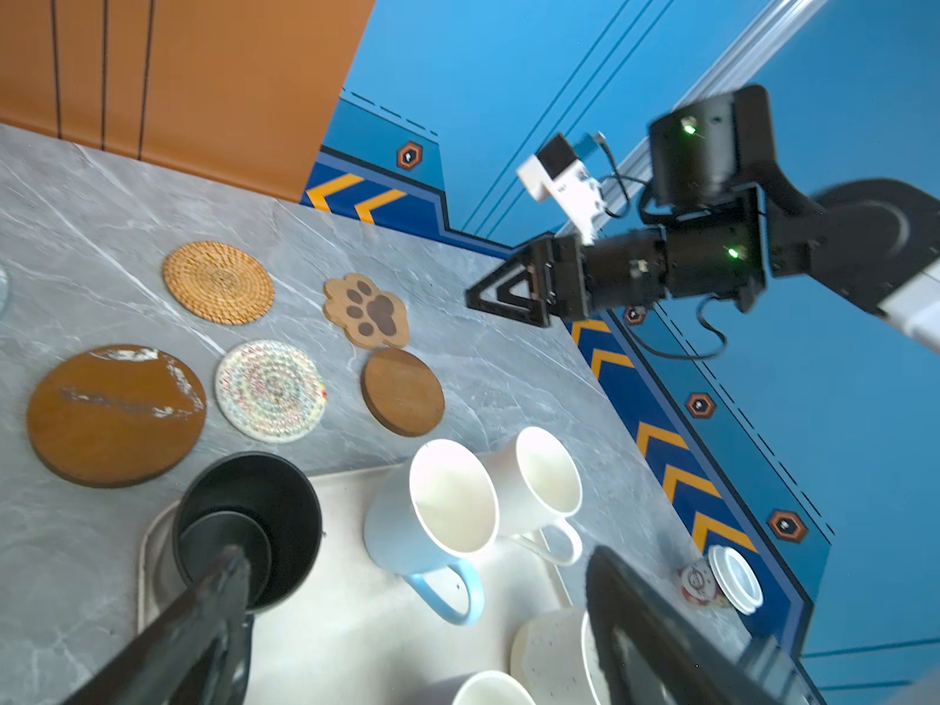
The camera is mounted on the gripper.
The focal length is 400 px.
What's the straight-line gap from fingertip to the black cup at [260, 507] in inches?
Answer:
9.3 in.
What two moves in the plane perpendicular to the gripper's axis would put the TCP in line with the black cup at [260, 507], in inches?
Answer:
4.5 in left / 5.6 in down.
